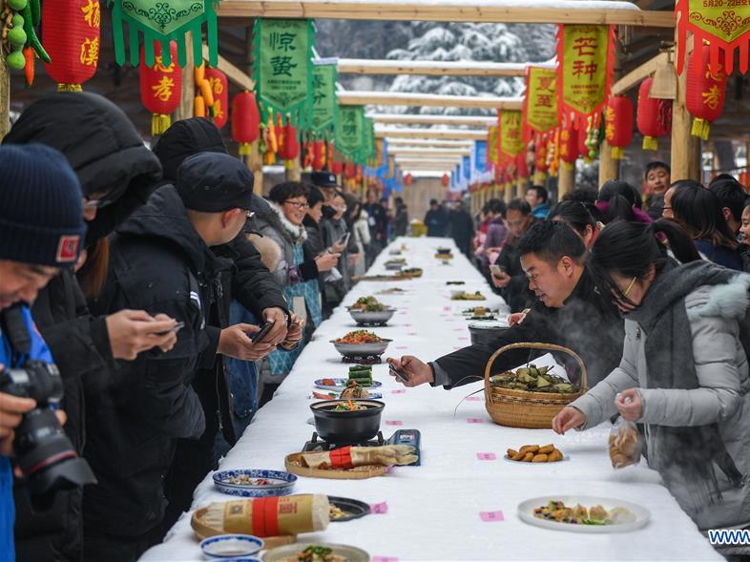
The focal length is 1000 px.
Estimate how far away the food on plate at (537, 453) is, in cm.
304.5
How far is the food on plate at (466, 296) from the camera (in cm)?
815.6
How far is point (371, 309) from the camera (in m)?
6.27
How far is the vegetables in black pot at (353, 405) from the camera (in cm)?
328.6
